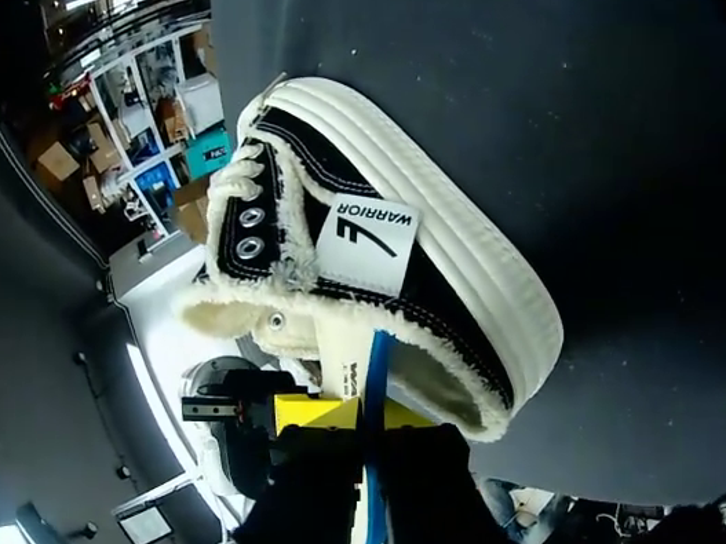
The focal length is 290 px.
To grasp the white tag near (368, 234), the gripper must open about 0.034 meters.
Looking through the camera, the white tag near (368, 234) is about 0.105 meters away.
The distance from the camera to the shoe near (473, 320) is 0.099 meters.
